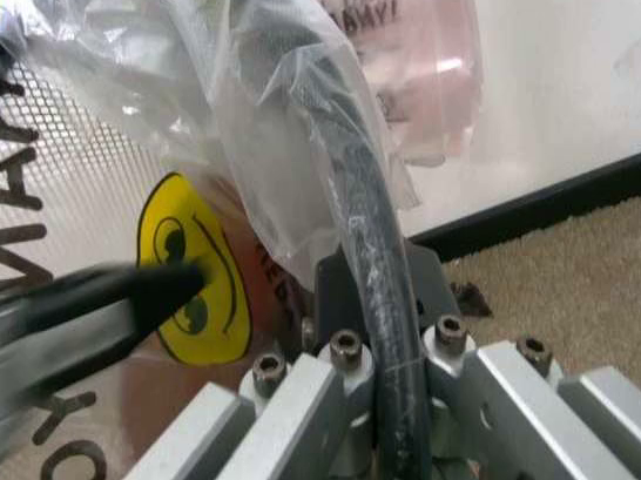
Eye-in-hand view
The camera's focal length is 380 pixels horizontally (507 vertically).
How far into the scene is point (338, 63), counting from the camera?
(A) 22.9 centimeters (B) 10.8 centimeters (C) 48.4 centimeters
B

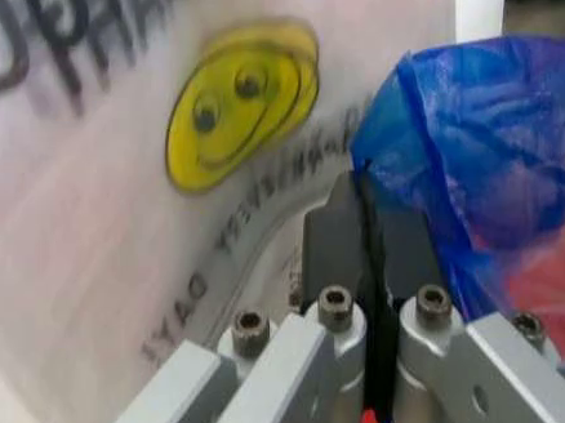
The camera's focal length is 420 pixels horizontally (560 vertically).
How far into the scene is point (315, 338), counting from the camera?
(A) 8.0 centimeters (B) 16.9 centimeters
A

